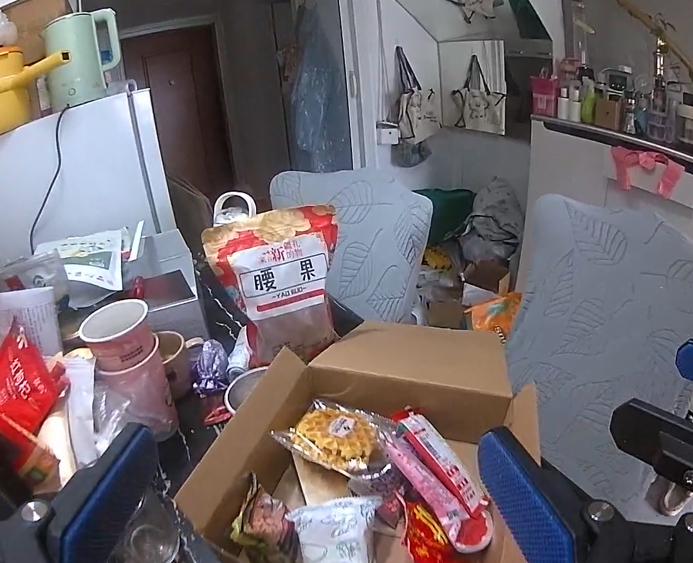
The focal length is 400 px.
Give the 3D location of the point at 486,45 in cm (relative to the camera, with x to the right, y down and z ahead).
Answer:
(92.3, -153.0, 211.1)

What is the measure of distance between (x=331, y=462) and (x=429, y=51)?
224.3 cm

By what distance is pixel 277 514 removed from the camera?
11.72 inches

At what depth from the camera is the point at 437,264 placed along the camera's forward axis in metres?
2.160

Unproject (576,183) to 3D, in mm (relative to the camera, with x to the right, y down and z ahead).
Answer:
(942, -415, 1387)

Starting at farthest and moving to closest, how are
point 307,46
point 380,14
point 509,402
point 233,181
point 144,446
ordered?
point 233,181
point 307,46
point 380,14
point 509,402
point 144,446

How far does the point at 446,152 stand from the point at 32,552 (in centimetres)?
245.8

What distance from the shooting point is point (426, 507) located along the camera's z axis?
0.316m

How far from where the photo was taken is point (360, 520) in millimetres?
289

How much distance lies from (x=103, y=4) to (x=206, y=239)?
2.702 meters

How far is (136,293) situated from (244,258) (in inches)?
6.30

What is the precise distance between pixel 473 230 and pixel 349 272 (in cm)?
142.7

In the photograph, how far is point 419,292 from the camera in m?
1.828

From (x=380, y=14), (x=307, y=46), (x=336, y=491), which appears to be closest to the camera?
(x=336, y=491)

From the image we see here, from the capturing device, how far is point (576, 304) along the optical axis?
0.623 meters

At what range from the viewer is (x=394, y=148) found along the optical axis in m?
2.032

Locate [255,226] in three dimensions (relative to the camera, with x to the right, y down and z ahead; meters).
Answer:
(-0.111, -0.069, 0.475)

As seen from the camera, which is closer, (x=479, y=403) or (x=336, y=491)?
(x=336, y=491)

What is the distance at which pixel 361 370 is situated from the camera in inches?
16.76

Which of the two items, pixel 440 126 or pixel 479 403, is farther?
pixel 440 126

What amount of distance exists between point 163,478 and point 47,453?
147 mm

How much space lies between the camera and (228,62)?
3.168 m

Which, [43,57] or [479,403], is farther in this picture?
[43,57]
